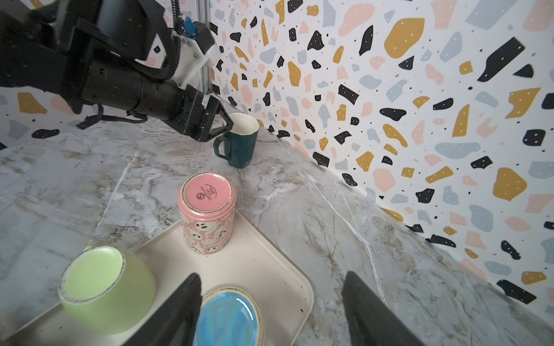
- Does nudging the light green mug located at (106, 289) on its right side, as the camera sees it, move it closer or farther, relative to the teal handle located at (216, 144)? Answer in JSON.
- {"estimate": "farther"}
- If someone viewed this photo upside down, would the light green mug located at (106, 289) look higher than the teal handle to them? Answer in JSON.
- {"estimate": "yes"}
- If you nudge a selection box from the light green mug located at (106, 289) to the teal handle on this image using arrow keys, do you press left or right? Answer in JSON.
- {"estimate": "right"}
